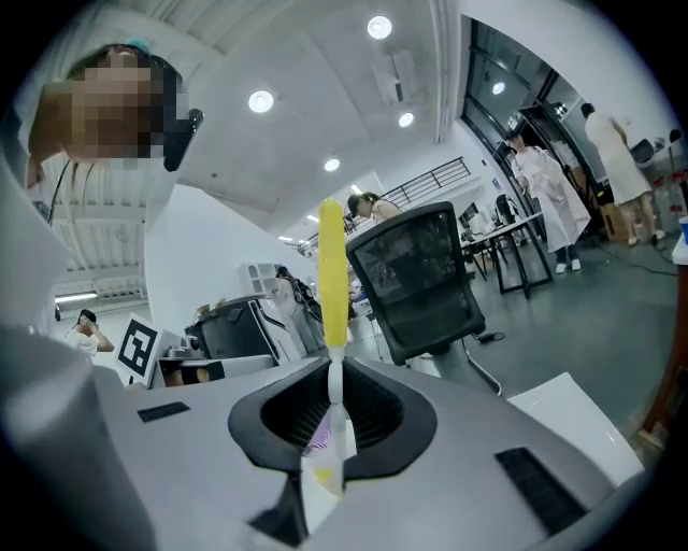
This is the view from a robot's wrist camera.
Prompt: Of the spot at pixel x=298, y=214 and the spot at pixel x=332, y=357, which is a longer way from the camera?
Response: the spot at pixel x=298, y=214

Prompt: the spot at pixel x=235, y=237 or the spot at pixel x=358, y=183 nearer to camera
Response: the spot at pixel x=235, y=237

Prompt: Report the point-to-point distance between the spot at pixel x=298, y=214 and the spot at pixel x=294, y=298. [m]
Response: about 4.20 m

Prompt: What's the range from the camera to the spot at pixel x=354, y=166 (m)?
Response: about 4.69 m

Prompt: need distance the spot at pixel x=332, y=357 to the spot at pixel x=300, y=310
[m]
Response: about 2.40 m

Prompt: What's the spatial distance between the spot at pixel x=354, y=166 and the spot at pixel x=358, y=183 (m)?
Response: about 0.64 m

